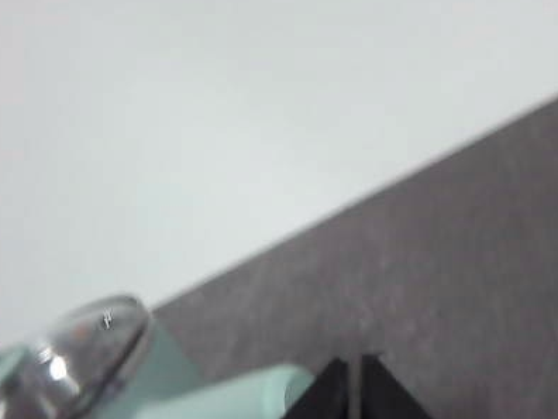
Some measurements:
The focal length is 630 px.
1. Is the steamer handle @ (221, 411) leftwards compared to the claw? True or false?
True.
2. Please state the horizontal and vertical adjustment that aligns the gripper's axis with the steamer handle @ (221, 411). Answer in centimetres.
Left by 5 centimetres, down by 8 centimetres.
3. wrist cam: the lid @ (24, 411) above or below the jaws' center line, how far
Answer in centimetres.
Down by 11 centimetres.
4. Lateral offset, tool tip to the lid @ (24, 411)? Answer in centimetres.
Left by 15 centimetres.
